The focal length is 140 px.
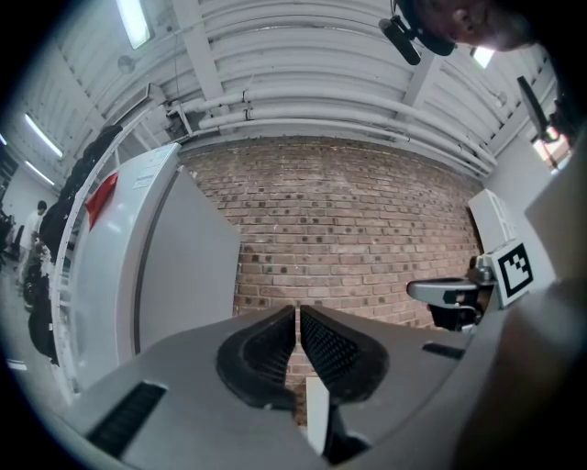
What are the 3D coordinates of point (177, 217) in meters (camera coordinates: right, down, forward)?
(-0.298, -0.044, 0.288)

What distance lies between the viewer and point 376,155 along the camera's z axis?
42.23 inches

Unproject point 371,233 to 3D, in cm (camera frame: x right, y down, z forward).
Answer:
(47.6, -0.5, 79.8)

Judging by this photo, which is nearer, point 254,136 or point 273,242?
point 273,242

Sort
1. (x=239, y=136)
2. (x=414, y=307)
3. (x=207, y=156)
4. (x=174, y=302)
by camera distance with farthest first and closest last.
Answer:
(x=239, y=136) > (x=207, y=156) > (x=414, y=307) > (x=174, y=302)

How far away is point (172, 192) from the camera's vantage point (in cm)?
26.5

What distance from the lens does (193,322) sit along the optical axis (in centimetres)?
32.1

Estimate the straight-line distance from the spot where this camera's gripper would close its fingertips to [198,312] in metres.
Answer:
0.440

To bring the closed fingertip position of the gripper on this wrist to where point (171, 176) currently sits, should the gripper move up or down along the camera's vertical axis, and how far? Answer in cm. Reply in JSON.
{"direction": "up", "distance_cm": 19.0}

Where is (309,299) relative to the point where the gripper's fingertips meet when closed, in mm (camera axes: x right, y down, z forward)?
(69, 286, 565)

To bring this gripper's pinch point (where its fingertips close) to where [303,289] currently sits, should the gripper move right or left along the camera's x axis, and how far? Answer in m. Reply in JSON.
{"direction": "right", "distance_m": 0.036}

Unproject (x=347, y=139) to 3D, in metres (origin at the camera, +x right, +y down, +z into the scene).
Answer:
(0.514, -0.928, 1.155)

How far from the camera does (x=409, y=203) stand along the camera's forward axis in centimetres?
87.9

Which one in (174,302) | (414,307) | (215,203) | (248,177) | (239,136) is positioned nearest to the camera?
(174,302)

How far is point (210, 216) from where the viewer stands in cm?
43.8

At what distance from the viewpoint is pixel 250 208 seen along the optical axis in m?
0.879

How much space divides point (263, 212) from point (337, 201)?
0.494m

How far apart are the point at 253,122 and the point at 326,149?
0.677 meters

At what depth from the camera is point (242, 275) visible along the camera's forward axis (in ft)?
2.376

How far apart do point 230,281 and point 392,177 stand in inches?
53.93

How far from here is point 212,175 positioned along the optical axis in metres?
1.013

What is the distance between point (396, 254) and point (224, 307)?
0.984 metres

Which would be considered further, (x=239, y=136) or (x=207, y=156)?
(x=239, y=136)

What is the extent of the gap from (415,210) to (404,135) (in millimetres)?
859

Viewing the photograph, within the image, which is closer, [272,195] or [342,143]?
[272,195]

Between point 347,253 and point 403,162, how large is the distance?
115.9 cm

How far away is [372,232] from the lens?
0.800 metres
